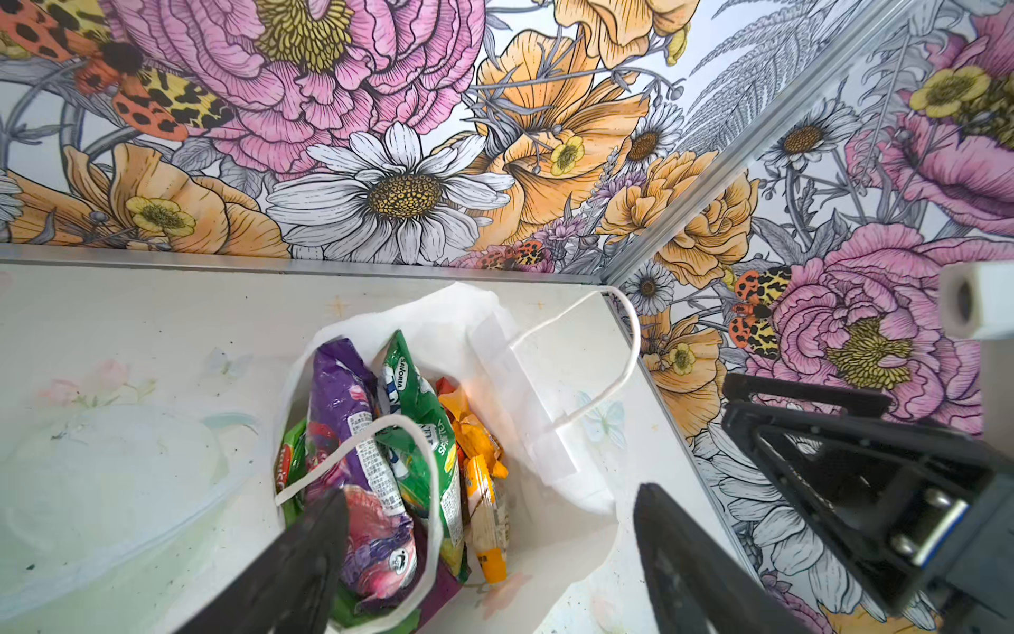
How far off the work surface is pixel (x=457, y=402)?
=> 7.9 inches.
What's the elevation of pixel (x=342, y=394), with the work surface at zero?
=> 9.2 inches.
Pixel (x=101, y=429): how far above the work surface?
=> 0.0 inches.
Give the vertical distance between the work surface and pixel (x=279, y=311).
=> 0.0 inches.
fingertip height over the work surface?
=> 14.2 inches.
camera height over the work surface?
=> 17.9 inches.
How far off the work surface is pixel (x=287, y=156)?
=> 6.1 inches.
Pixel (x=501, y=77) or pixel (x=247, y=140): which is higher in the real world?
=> Pixel (x=501, y=77).
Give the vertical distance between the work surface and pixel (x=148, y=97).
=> 7.4 inches.
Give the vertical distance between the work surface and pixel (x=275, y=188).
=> 4.3 inches.
